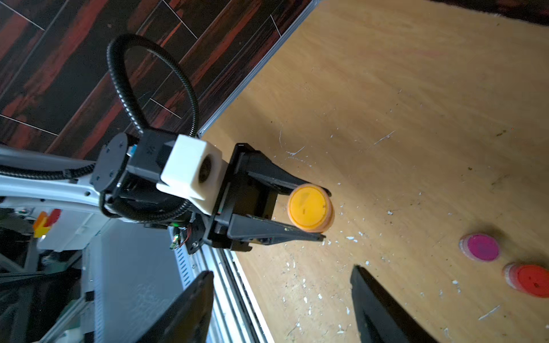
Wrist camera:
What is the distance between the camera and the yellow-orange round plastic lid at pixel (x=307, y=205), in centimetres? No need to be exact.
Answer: 15
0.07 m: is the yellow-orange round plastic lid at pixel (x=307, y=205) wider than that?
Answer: No
